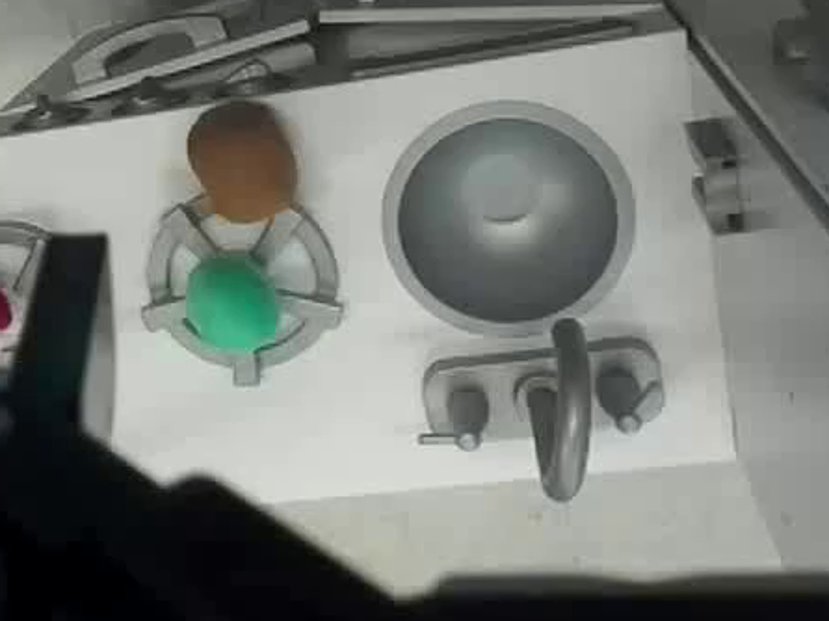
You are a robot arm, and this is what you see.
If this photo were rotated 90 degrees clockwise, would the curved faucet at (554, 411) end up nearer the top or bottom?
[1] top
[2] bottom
2
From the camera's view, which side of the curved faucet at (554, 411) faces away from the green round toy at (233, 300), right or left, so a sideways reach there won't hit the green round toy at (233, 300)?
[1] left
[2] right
2
